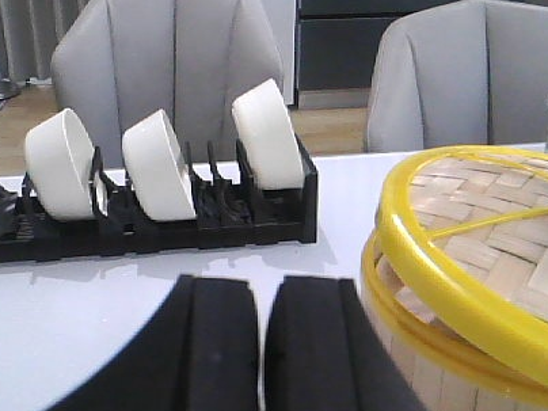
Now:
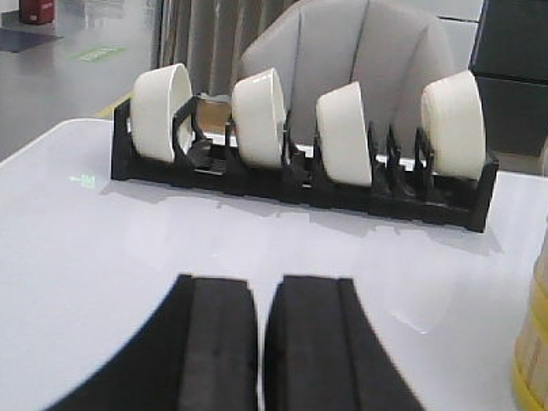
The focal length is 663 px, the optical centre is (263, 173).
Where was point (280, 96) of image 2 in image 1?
[81, 132]
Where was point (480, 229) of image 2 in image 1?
[313, 240]
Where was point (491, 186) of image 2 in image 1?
[315, 195]
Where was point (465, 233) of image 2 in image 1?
[300, 248]
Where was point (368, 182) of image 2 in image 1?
[192, 215]
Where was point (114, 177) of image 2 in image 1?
out of view
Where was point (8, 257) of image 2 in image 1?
out of view
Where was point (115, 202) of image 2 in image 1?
out of view
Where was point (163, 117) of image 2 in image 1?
out of view
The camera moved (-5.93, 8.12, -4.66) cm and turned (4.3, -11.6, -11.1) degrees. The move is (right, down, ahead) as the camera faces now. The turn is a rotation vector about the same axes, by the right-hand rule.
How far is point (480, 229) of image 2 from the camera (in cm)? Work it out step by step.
Match in image 1: (313, 240)
Lens distortion: small
Without the rotation = (313, 240) rotated by (-4.3, 11.6, 11.1) degrees = (433, 316)
Shift in y = 316 - 229 = 87 px
Pixels from centre = 316 - 173 = 143 px
Depth = (focal length * move down - pixels from centre * move ahead) / shift = (663 * 8.12 - 143 * (-4.66)) / 87 = (5383.56 - (-666.38)) / 87 = 6049.94 / 87 = 69.5 cm
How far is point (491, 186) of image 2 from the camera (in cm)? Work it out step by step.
Match in image 1: (315, 195)
Lens distortion: small
Without the rotation = (315, 195) rotated by (-4.3, 11.6, 11.1) degrees = (444, 270)
Shift in y = 270 - 186 = 84 px
Pixels from centre = 270 - 173 = 97 px
Depth = (focal length * move down - pixels from centre * move ahead) / shift = (663 * 8.12 - 97 * (-4.66)) / 84 = (5383.56 - (-452.02)) / 84 = 5835.58 / 84 = 69.5 cm
